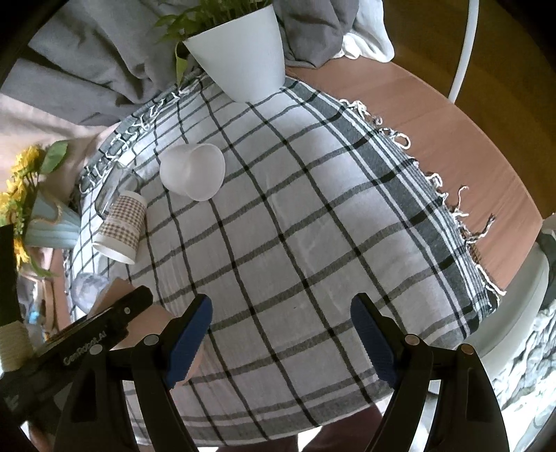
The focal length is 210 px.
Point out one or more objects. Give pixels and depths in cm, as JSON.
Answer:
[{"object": "table", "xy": [434, 139], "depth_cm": 20.8}]

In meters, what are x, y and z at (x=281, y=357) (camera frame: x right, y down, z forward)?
(0.000, 0.115, 0.185)

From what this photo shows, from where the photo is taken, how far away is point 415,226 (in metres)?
0.19

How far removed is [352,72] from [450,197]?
0.28m

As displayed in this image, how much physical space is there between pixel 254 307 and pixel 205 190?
146 mm

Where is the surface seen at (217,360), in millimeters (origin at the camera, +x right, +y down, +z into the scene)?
(-70, 132, 199)

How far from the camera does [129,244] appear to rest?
235 millimetres

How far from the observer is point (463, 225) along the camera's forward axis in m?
0.17

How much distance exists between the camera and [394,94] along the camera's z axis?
0.804 ft

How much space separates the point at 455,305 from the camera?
0.502ft

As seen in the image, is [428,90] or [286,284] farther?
[428,90]

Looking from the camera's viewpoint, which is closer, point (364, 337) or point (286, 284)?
point (364, 337)

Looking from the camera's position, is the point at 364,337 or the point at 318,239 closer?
the point at 364,337

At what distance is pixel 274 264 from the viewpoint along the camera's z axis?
214 mm

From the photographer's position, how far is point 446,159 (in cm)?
19.8

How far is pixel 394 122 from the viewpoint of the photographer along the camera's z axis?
230 mm

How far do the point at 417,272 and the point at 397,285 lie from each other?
2.5 cm

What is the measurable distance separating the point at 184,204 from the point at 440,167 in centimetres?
33.7
